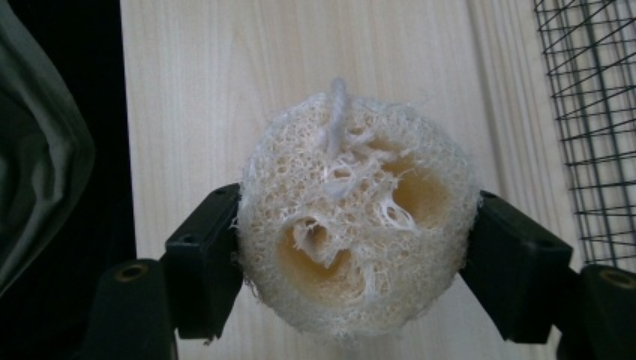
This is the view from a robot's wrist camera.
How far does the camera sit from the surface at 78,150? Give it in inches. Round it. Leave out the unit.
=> 11
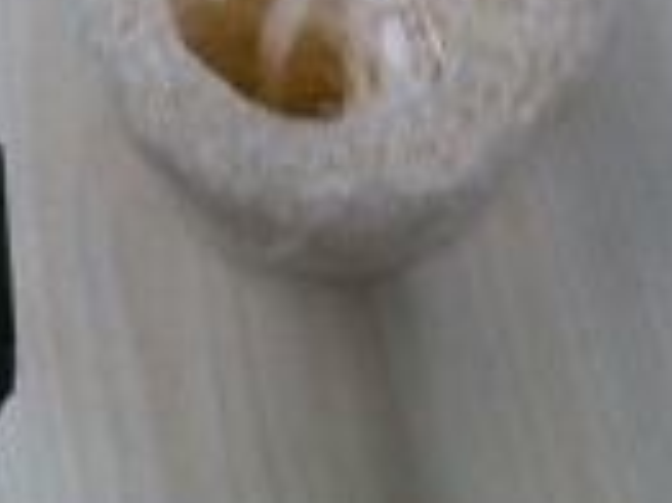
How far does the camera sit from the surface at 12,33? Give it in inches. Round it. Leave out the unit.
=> 7
